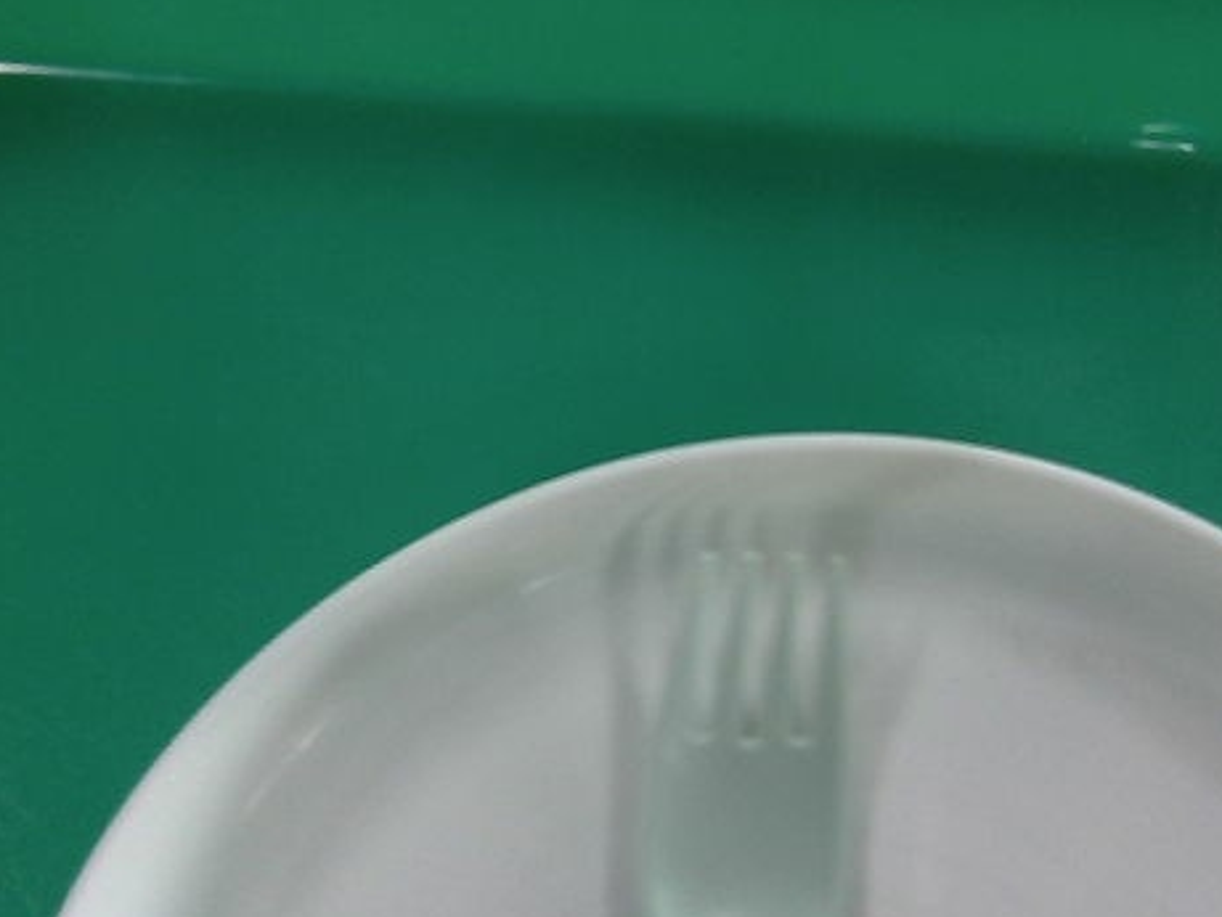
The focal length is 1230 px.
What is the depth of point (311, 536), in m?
0.157
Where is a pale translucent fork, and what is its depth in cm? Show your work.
Location: (743, 830)
Edge pixels: (642, 814), (844, 814)
Size in the image = 844 - 642 = 202 px
Physical size ≈ 2.5 cm
Distance = focal length * physical size / size in the image = 1230 * 2.5 / 202 = 15.2 cm
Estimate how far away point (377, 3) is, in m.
0.142
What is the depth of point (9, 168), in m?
0.159
